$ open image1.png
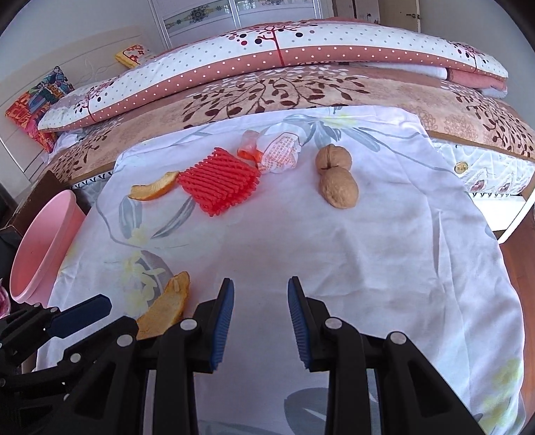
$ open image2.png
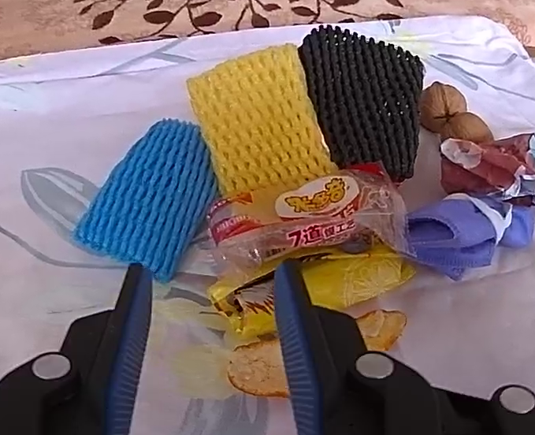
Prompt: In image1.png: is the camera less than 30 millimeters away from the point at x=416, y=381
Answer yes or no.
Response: no

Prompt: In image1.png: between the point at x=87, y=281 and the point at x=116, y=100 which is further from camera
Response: The point at x=116, y=100 is further away.

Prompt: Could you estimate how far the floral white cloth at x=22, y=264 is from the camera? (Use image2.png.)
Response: 217 millimeters or so.

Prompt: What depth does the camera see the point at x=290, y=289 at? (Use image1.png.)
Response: 110 millimeters or so.

